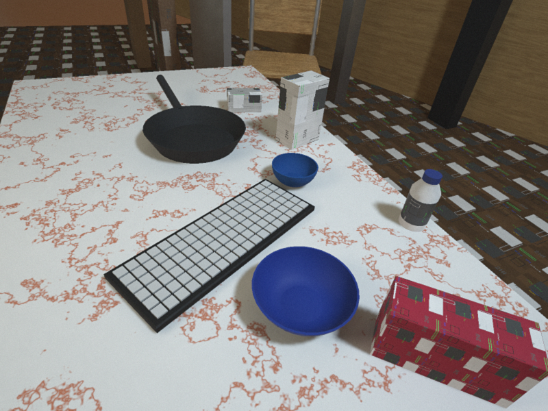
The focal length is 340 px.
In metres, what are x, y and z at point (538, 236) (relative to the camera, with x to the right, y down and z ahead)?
(1.284, 0.151, 1.653)

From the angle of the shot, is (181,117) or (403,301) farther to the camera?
(181,117)

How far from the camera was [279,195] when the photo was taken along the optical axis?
2.222 feet

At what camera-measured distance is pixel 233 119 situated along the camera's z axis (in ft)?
2.89

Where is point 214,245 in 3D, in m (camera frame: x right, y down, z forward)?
(-0.097, 0.065, 0.556)

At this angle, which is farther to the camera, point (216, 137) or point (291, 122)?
point (216, 137)

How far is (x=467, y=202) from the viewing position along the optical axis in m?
1.83

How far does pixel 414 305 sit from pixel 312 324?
0.458ft

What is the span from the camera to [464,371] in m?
0.40

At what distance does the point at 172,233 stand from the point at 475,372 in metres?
0.46

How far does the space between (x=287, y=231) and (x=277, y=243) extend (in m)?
0.04

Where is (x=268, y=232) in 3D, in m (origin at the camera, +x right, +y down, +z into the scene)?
(-0.010, 0.047, 0.589)

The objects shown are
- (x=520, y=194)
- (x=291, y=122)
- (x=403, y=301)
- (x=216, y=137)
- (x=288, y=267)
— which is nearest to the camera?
(x=403, y=301)

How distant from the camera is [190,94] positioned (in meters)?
1.07

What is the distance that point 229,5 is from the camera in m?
1.49

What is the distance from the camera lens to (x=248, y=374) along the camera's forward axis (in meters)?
0.42

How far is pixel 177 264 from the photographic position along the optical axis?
523 millimetres

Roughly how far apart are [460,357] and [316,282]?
0.21 m

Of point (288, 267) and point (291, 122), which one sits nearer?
point (288, 267)

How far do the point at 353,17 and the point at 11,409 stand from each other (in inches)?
103.79

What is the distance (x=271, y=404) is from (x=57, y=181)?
587 millimetres

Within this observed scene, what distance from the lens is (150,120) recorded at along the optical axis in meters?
0.83

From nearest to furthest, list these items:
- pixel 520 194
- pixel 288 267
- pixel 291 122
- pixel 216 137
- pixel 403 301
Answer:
pixel 403 301 < pixel 288 267 < pixel 291 122 < pixel 216 137 < pixel 520 194
